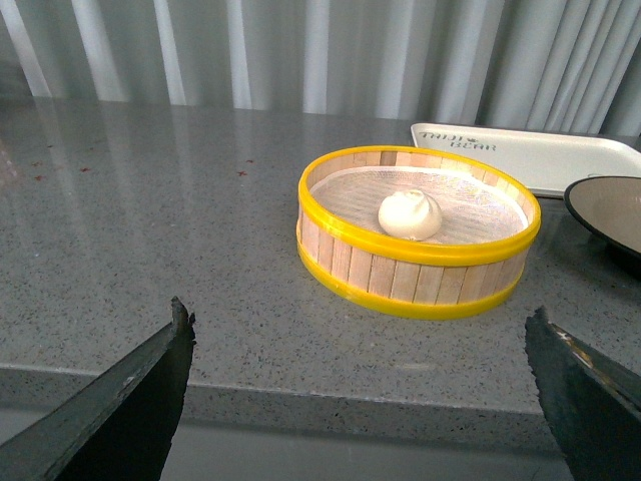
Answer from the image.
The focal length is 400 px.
How much do the fingers need to go left or right to get in line with the steamer basket at (388,275)?
Options: right by 42 millimetres | left by 42 millimetres
right by 42 millimetres
Give the along-axis distance from the fingertip plane to the steamer basket at (388,275).
Options: 31 millimetres | 55 millimetres | 170 millimetres | 97 millimetres
170 millimetres
